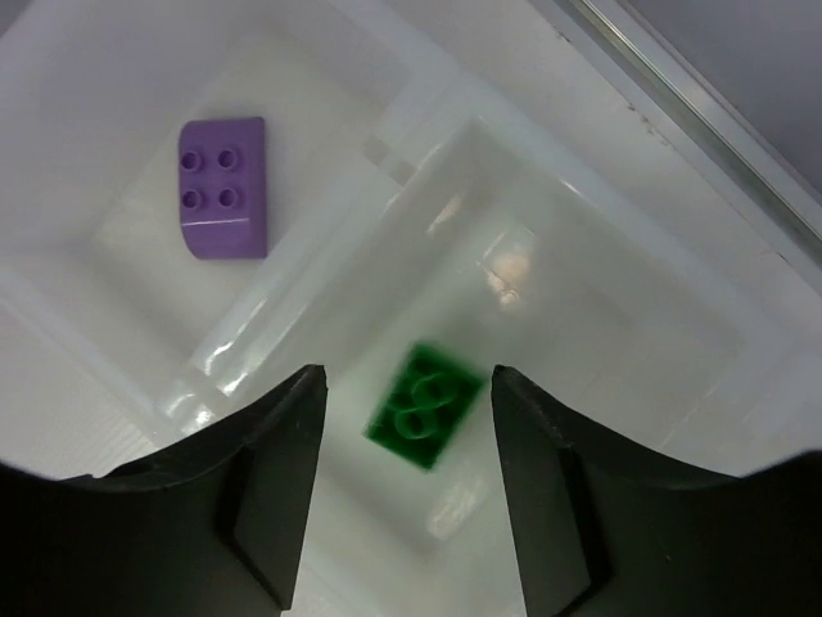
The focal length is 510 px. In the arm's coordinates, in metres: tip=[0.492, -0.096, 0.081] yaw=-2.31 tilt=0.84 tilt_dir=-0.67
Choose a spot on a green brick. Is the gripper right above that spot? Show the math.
Green brick: at (434, 391)
Where the gripper would land: (420, 355)
Gap right in the image ≈ 0.006 m
Gap up in the image ≈ -0.014 m
Image right, in the arm's axes = (cos(yaw), sin(yaw)) = (cos(-2.31), sin(-2.31)) = (-0.674, -0.739)
Image up, in the arm's axes = (-sin(yaw), cos(yaw)) = (0.739, -0.674)
Move = gap right · image right + gap up · image up = 0.006 · (-0.674, -0.739) + (-0.014) · (0.739, -0.674) = (-0.014, 0.005) m
New position = tip + move = (0.492, -0.096) + (-0.014, 0.005) = (0.478, -0.091) m
Distance to move = √((-0.014)² + 0.005²) = 0.015 m
Lined up (within 0.02 m)? 0.015 < 0.02, so yes
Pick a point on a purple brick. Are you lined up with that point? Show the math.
Purple brick: at (221, 160)
Where the gripper would land: (420, 355)
Gap right in the image ≈ -0.083 m
Gap up in the image ≈ 0.082 m
Image right, in the arm's axes = (cos(yaw), sin(yaw)) = (cos(-2.31), sin(-2.31)) = (-0.674, -0.739)
Image up, in the arm's axes = (-sin(yaw), cos(yaw)) = (0.739, -0.674)
Move = gap right · image right + gap up · image up = -0.083 · (-0.674, -0.739) + 0.082 · (0.739, -0.674) = (0.117, 0.006) m
New position = tip + move = (0.492, -0.096) + (0.117, 0.006) = (0.609, -0.090) m
Distance to move = √(0.117² + 0.006²) = 0.117 m
Lined up (within 0.02 m)? 0.117 ≥ 0.02, so no
